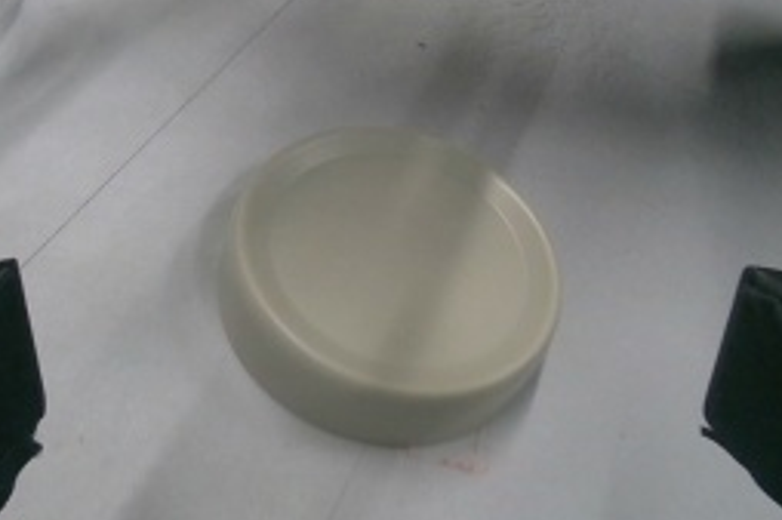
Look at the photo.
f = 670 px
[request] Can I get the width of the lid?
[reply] Approximately 3.2 inches.
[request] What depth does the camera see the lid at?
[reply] Approximately 6.1 inches.
